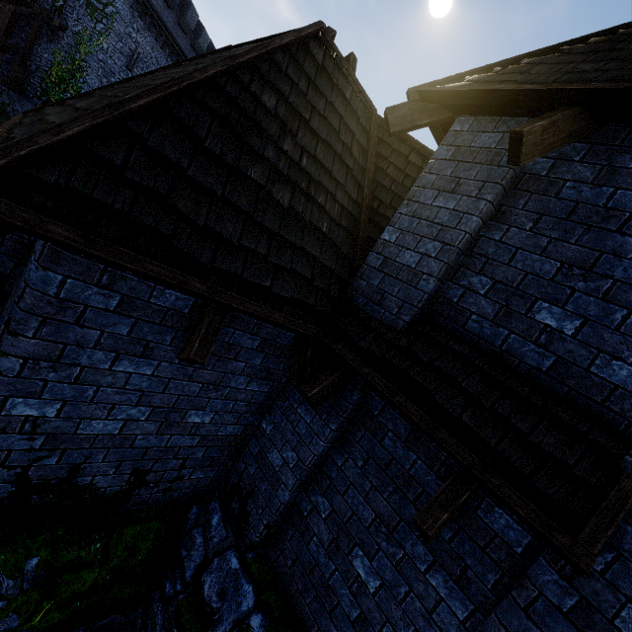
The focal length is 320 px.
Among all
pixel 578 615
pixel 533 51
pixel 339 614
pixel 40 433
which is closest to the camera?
pixel 578 615

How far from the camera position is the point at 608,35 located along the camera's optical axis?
3.60 metres

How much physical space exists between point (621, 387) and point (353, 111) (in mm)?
4425

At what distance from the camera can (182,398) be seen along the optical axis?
355cm

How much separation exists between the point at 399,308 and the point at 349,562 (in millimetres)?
2692

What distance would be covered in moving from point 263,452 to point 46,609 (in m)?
2.49

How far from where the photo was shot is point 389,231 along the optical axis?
3.87 metres

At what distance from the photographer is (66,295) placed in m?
2.44

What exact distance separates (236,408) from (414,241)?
3038mm

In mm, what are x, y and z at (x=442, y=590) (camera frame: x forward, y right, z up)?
(2697, 1083, -2339)

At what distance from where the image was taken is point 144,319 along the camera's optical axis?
2.88 metres

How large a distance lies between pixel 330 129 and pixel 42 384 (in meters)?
4.07

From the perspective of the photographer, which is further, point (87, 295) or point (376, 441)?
point (376, 441)

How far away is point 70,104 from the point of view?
17.0 ft

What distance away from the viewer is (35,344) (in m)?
2.47

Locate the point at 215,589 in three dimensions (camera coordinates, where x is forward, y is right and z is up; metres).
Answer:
(3.56, -1.13, -3.08)

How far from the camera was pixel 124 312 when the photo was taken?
9.02ft

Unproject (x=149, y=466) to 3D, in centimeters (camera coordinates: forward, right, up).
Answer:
(375, -198, -179)

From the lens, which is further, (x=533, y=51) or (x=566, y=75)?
(x=533, y=51)

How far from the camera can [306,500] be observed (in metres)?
3.77

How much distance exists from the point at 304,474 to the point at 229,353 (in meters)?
1.66

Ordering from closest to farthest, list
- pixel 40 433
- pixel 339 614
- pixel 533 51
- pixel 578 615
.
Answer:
pixel 578 615 < pixel 40 433 < pixel 339 614 < pixel 533 51
